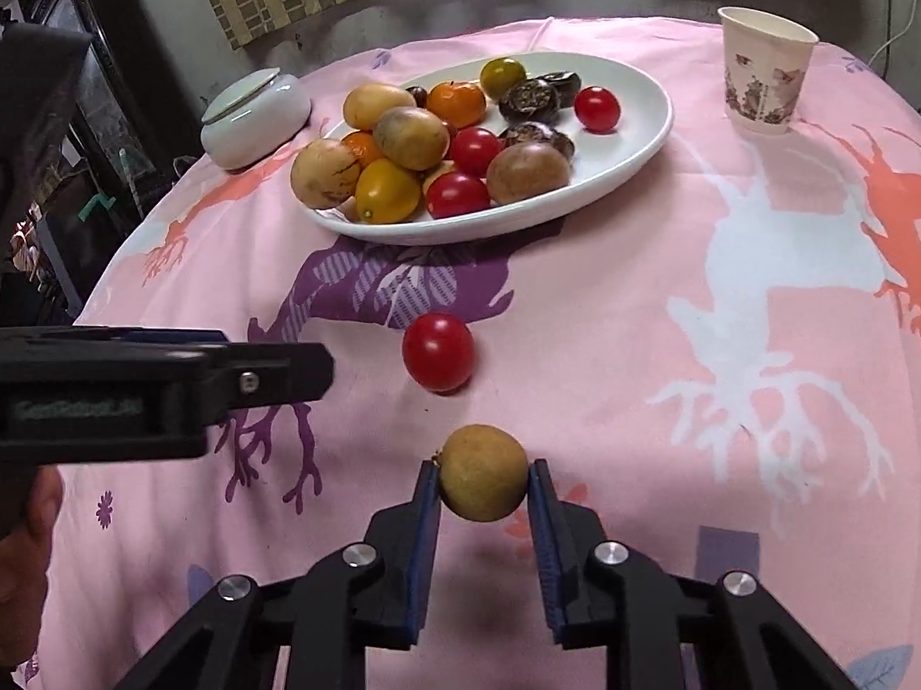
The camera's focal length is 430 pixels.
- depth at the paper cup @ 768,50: 16.7 centimetres
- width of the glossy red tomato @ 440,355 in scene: 2.9 centimetres
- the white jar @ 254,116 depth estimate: 35.3 centimetres
